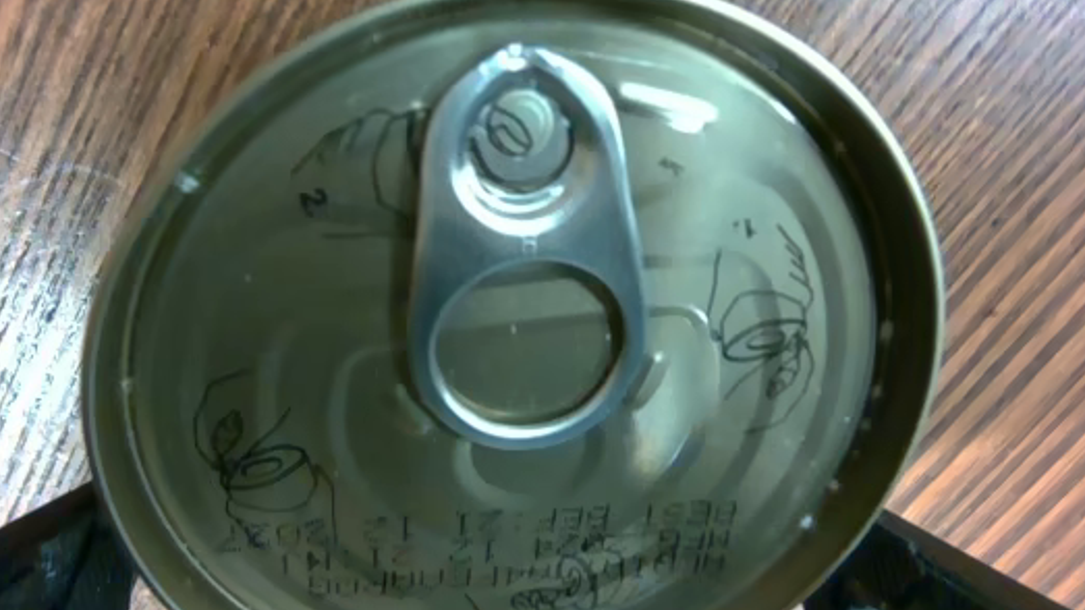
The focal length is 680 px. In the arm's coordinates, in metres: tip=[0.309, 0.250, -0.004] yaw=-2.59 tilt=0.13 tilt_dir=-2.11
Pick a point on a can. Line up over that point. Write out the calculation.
Can: pixel (517, 330)
Where the gripper would land: (465, 504)
Offset right in the image ≈ 0.004 m
Offset up in the image ≈ 0.035 m
Image right, in the arm's axes = (cos(yaw), sin(yaw)) = (cos(-2.59), sin(-2.59)) = (-0.852, -0.524)
Image up, in the arm's axes = (-sin(yaw), cos(yaw)) = (0.524, -0.852)
Move = offset right × image right + offset up × image up = 0.004 × (-0.852, -0.524) + 0.035 × (0.524, -0.852) = (0.015, -0.032) m
Target = tip + move = (0.309, 0.250) + (0.015, -0.032) = (0.324, 0.218) m
Distance to move = √(0.015² + (-0.032)²) = 0.035 m
Lined up before the move (within 0.02 m)? 0.035 ≥ 0.02, so no
